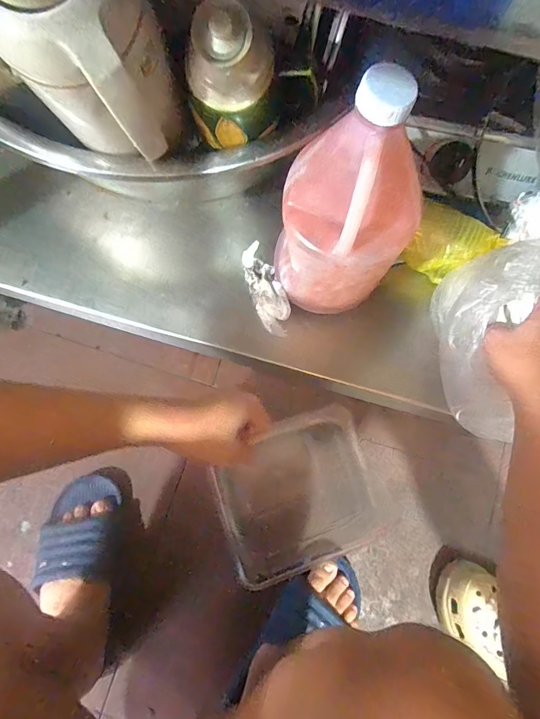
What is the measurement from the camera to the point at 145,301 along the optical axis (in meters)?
0.52

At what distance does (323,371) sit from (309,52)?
384 mm

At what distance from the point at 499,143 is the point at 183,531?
2.312ft

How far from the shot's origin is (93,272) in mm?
526

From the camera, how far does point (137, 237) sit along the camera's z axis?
1.767 ft

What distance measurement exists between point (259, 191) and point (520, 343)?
0.38 meters

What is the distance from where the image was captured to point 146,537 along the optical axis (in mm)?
581

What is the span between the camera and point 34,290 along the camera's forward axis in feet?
1.68

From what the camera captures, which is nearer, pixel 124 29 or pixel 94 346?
pixel 124 29

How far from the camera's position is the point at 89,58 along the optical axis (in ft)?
0.79

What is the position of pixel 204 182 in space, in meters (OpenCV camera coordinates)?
(-0.093, -0.250, 0.533)

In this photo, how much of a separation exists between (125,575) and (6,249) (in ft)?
1.63

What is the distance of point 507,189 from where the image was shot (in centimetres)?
52.0

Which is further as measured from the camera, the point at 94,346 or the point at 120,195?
the point at 94,346

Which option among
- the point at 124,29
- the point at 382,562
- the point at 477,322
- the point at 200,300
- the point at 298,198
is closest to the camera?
the point at 124,29

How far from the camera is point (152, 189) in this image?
1.766 ft

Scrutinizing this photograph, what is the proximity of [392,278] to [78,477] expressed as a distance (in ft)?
1.87

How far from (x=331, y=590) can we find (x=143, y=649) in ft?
0.95

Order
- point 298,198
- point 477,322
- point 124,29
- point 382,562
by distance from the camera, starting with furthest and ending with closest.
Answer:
1. point 382,562
2. point 477,322
3. point 298,198
4. point 124,29

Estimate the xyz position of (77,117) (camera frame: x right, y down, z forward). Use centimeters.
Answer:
(-16.0, -20.2, 31.4)

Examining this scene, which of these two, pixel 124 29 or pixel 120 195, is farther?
pixel 120 195

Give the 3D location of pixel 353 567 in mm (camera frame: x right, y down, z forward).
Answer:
(131, 327, 593)

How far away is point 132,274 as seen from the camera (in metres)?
0.53
